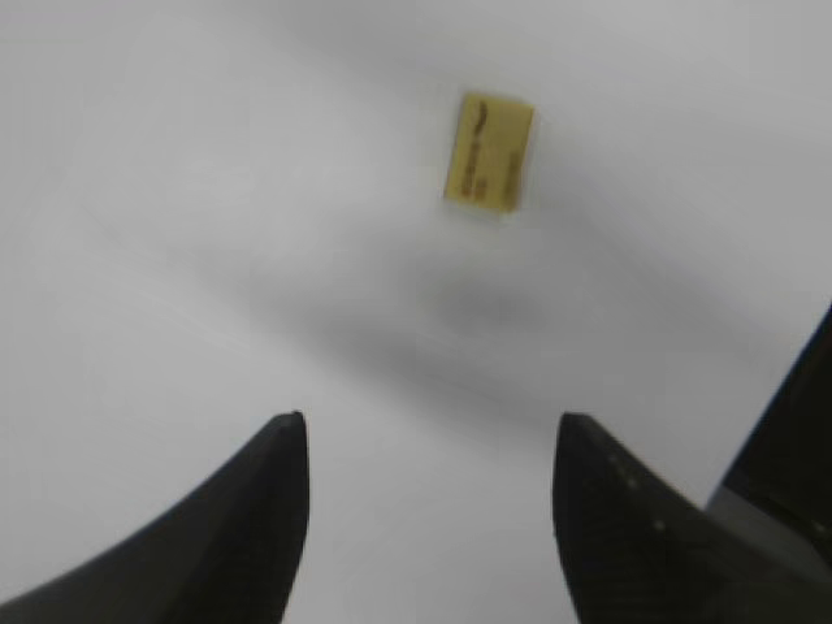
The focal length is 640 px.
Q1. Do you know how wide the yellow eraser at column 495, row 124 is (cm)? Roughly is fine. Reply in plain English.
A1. Measured across, the yellow eraser at column 495, row 124 comes to 2 centimeters.

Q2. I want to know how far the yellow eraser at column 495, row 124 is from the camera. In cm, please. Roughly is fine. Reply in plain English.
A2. The camera is separated from the yellow eraser at column 495, row 124 by 19 centimeters.

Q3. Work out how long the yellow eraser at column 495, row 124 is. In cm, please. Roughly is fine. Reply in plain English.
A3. At its longest, the yellow eraser at column 495, row 124 measures roughly 3 centimeters.

